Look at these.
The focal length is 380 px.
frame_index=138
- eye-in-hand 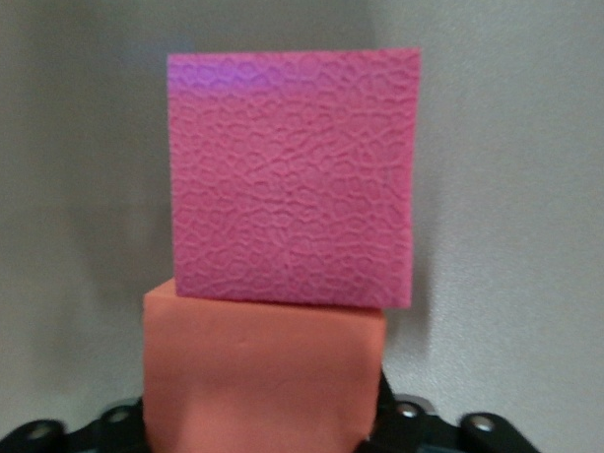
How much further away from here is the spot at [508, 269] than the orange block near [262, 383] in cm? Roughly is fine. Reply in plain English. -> About 5 centimetres.
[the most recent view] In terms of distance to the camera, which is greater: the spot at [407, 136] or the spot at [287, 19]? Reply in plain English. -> The more distant is the spot at [287, 19].
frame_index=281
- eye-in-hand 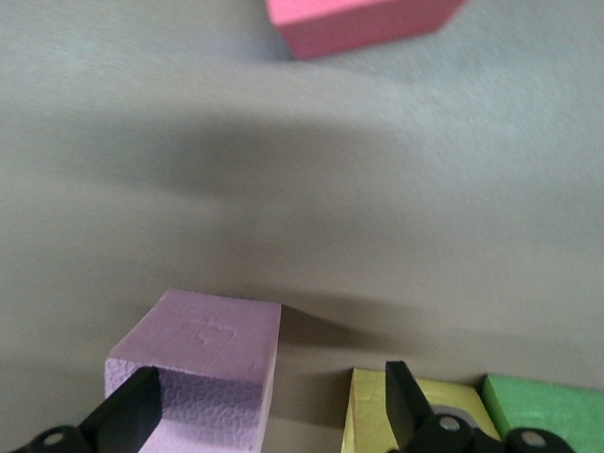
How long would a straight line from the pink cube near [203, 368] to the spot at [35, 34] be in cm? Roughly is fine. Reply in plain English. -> I'd say 16 centimetres.
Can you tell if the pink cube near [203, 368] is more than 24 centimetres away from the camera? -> No.
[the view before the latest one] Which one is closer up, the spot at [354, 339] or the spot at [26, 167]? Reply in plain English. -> Going with the spot at [354, 339].
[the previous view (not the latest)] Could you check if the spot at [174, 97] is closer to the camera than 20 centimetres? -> Yes.
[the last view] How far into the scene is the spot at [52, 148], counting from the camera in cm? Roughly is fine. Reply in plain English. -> Around 18 centimetres.
